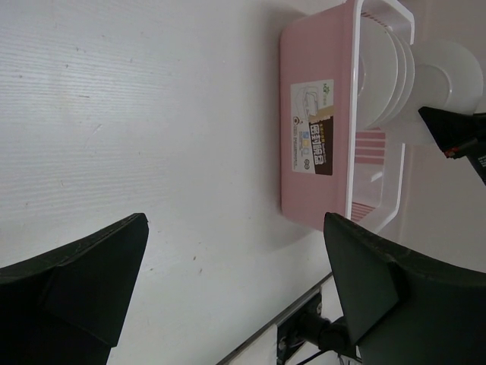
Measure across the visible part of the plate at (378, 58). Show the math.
Physical size ≈ 13.6 cm
Edge pixels: (376, 120), (380, 24)
Size in pixels = √((380 - 376)² + (120 - 24)²) = 96 px
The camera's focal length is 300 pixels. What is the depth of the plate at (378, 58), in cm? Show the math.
Distance from the camera = focal length · physical size / size in pixels = 300 · 13.6 / 96 = 42.5 cm
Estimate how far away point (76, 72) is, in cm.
28.3
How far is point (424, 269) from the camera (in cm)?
7.6
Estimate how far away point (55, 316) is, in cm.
7.9
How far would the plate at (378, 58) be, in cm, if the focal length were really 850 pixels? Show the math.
Distance from the camera = focal length · physical size / size in pixels = 850 · 13.6 / 96 = 120.4 cm
